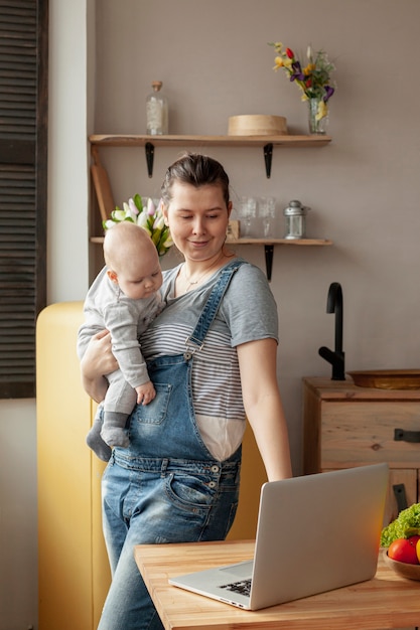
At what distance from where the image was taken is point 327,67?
354 centimetres

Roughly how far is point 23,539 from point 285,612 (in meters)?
2.43

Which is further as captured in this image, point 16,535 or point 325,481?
point 16,535

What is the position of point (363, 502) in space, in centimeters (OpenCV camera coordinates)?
(26, 32, 144)

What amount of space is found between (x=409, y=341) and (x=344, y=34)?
1384 millimetres

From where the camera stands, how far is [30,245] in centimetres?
338

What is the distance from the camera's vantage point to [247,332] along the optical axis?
168 centimetres

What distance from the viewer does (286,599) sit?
135 cm

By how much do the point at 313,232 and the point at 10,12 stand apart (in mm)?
1543

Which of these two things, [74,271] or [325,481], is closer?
[325,481]

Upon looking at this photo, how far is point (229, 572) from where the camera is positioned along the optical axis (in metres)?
1.47

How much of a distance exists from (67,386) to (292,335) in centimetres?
118

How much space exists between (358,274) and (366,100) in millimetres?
767

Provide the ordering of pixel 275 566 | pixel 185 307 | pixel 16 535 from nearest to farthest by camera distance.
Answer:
pixel 275 566 → pixel 185 307 → pixel 16 535

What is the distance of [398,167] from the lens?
3.77 meters

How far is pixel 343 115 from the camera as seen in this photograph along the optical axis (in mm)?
3725

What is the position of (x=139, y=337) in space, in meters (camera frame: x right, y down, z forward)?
(-0.15, 0.05, 1.86)

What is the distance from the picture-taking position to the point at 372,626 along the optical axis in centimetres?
130

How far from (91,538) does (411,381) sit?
1.36 m

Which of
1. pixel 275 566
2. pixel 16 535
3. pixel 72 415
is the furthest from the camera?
pixel 16 535

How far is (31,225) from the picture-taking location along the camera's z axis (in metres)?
3.38

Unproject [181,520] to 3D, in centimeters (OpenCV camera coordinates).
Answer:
(-6, 42, 171)
